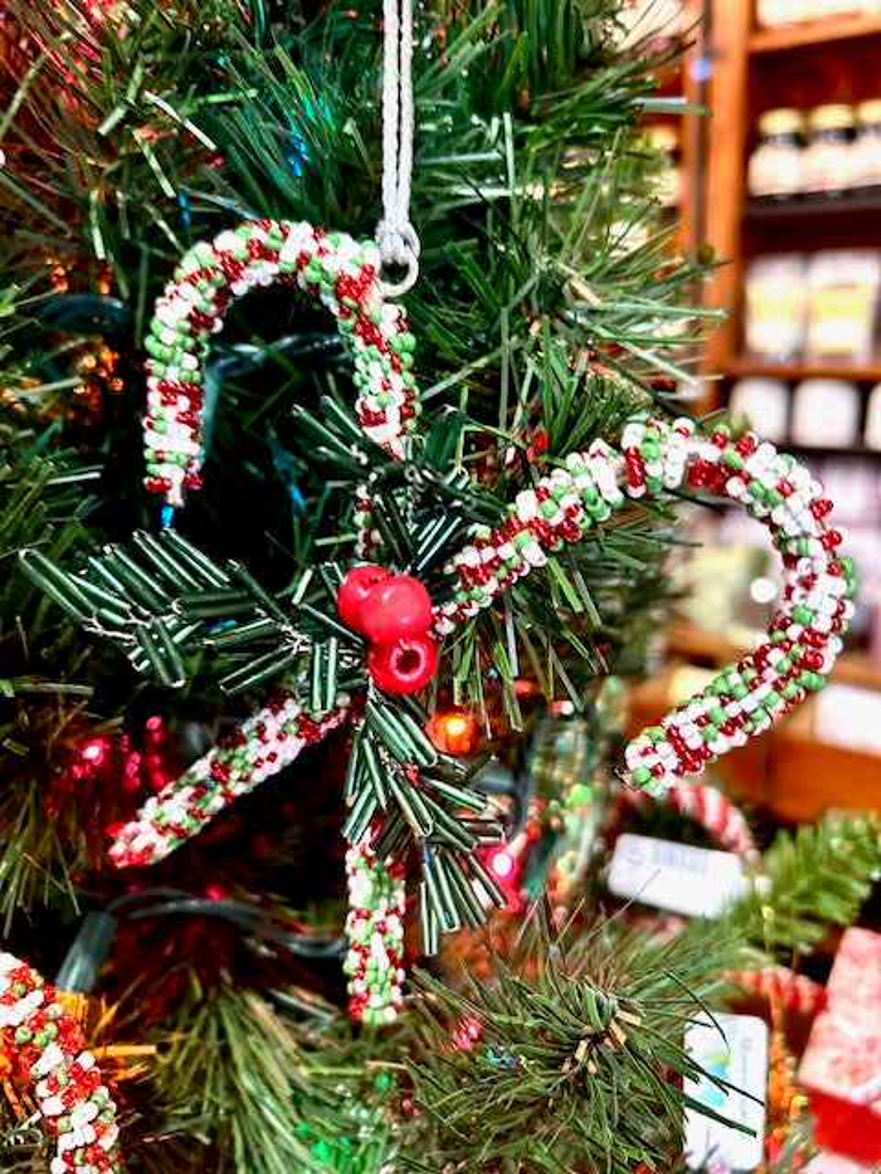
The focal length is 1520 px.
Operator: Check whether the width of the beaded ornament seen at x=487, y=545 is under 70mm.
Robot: No
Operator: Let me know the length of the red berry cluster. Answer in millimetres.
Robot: 22mm
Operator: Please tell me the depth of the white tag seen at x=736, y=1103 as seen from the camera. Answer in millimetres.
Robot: 298mm
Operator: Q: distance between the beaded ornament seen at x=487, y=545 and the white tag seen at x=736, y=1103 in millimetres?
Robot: 125mm
